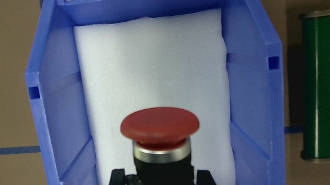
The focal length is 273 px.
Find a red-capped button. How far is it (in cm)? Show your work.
Pixel: (159, 124)
Edges: (121, 128), (198, 128)
Apparent size = 198 - 121 = 77 px
Actual size ≈ 4.1 cm
Depth = focal length * actual size / apparent size = 273 * 4.1 / 77 = 14.5 cm
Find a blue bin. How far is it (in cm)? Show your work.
Pixel: (50, 92)
Edges: (28, 93), (283, 85)
Apparent size = sqrt((283 - 28)^2 + (93 - 85)^2) = 255 px
Actual size ≈ 20.3 cm
Depth = focal length * actual size / apparent size = 273 * 20.3 / 255 = 21.7 cm
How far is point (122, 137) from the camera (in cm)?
33.5
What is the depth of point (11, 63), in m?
0.355
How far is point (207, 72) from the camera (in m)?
0.317
